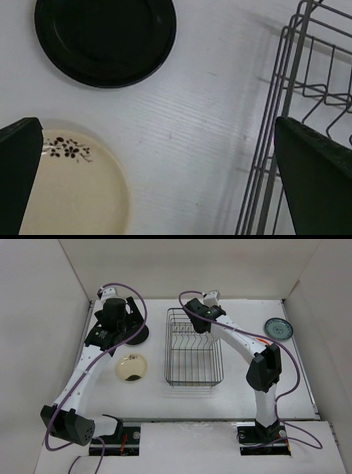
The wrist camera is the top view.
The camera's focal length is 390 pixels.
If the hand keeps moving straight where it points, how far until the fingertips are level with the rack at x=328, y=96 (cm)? 21.4
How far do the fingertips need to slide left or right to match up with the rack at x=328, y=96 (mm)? 206 right
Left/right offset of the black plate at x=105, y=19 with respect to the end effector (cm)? 6.4 left
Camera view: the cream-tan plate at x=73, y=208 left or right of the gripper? left
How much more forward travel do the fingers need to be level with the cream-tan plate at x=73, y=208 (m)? 0.068
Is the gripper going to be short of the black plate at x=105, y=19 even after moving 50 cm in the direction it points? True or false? false
